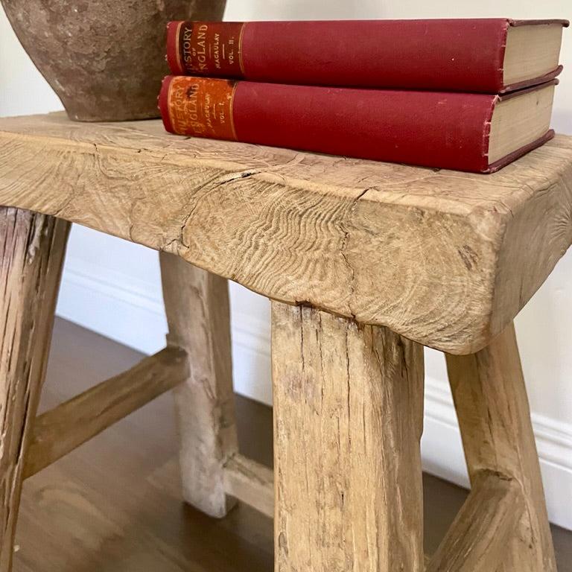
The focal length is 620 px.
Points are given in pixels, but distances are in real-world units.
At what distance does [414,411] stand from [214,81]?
1.02ft

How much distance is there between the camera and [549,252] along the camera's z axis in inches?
17.2

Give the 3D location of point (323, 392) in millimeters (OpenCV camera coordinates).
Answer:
(26, 74, 431)

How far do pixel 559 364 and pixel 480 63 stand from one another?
61 cm

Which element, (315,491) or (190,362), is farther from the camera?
(190,362)

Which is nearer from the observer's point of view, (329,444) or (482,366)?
(329,444)

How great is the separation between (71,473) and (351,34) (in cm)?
93

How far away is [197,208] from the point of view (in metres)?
0.45

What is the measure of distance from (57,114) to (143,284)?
0.71m

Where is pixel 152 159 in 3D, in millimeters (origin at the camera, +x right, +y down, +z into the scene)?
(-103, -98, 477)

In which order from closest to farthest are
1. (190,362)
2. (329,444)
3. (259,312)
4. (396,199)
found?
(396,199) < (329,444) < (190,362) < (259,312)

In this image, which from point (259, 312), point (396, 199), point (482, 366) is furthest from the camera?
point (259, 312)

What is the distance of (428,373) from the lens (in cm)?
103

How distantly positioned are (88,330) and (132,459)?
55cm

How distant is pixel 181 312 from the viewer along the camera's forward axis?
0.90m

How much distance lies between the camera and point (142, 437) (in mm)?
1189

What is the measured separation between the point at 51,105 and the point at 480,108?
1211mm

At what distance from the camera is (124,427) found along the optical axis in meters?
1.22

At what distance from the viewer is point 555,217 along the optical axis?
43 cm

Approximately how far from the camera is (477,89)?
406mm

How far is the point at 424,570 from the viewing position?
0.54 metres

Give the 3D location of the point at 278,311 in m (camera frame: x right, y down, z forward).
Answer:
(-0.01, 0.02, 0.44)
